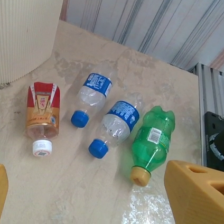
The gripper's remaining advance to be level with the green bottle seen at (152, 139) is 21.2 centimetres.
Laterally, the green bottle seen at (152, 139) lies away from the gripper tips by 11.6 centimetres to the right.
Moving straight along its axis, the tool tip reaches the level of the red-labelled bottle seen at (42, 110) after 22.7 centimetres.
From the hand's current position, the red-labelled bottle seen at (42, 110) is to the left.
